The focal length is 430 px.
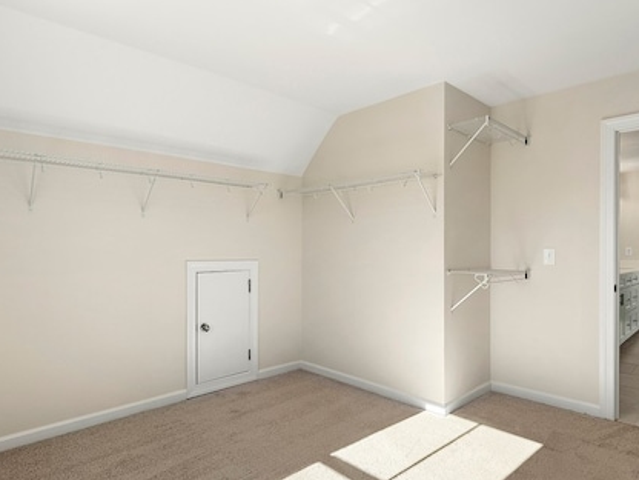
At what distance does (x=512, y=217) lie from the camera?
3.54 metres

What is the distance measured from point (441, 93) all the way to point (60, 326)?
3097 millimetres

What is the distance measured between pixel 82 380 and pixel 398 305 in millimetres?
2356

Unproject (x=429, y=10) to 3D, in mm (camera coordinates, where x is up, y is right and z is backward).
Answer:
(1183, 570, -2280)

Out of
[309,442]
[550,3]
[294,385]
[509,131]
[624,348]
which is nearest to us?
[550,3]

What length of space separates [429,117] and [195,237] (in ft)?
6.81

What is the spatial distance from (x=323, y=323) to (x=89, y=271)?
2051 mm

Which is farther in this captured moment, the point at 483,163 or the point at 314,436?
the point at 483,163

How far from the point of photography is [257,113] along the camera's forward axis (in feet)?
11.8

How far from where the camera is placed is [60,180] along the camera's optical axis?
289 cm

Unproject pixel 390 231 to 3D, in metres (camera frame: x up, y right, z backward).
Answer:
(0.06, 0.59, -3.53)

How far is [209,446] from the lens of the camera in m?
2.65

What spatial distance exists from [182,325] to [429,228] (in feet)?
6.89

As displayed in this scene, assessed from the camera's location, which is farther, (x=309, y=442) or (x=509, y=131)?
(x=509, y=131)

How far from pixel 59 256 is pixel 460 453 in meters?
2.83

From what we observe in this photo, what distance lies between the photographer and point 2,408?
2607 mm

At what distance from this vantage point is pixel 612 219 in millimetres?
3042

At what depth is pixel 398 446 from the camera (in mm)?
2626

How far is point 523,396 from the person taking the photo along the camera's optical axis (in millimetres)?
3415

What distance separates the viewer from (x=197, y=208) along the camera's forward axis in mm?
3597

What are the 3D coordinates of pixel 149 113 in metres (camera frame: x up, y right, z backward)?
(0.90, -1.21, -3.15)

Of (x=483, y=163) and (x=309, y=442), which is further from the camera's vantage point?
(x=483, y=163)

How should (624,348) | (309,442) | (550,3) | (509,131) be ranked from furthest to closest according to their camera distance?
(624,348) → (509,131) → (309,442) → (550,3)
